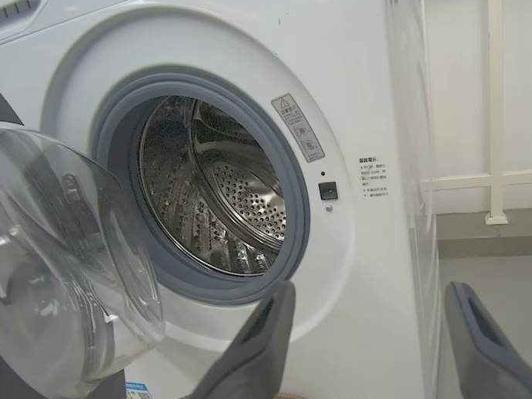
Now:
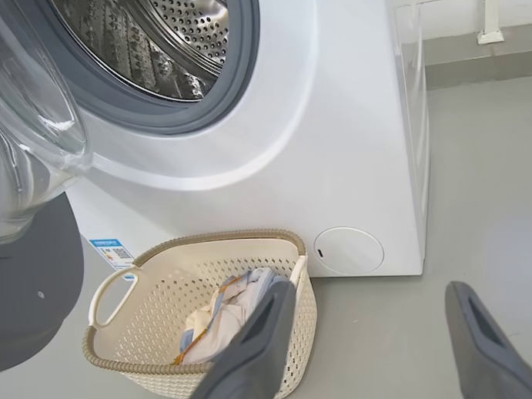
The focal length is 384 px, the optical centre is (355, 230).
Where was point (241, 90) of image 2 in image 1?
[285, 275]
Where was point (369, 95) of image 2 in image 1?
[390, 294]
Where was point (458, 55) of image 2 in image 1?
[467, 232]
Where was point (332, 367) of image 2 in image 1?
out of view
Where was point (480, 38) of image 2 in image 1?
[487, 219]
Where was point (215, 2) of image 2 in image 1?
[269, 189]
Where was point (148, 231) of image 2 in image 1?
[176, 380]
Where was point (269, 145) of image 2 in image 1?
[301, 320]
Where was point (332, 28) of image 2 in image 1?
[365, 245]
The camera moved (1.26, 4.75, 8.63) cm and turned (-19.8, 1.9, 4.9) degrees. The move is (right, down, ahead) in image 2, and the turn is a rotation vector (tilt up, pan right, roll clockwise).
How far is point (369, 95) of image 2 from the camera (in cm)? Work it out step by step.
In image 1: (390, 294)
Lens distortion: small
Corrected for the turn = (390, 294) rotated by (19.8, -1.9, -4.9) degrees = (377, 157)
Shift in y = 157 - 95 = 62 px
Pixels from centre = 157 - 230 = -73 px
Depth = (focal length × move down - pixels from centre × move ahead) / shift = (384 × 4.75 - (-73) × 8.63) / 62 = (1824 - (-629.99)) / 62 = 2453.99 / 62 = 39.6 cm
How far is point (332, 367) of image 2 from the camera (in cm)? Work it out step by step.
In image 1: out of view, so can't triangulate
Estimated depth ≈ 50.9 cm
